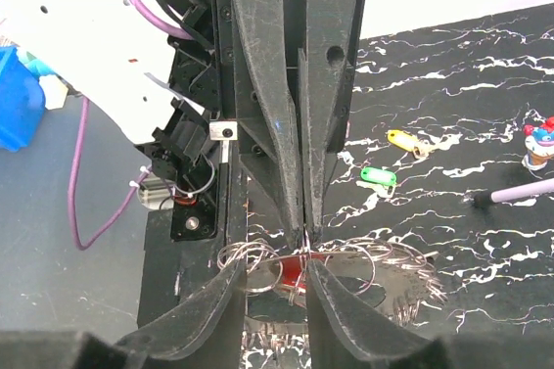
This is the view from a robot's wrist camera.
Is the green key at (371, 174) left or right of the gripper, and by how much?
5.1 inches to the right
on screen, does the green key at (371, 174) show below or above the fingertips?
Above
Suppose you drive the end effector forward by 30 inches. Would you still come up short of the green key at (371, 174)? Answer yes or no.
No
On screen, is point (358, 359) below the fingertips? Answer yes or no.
Yes
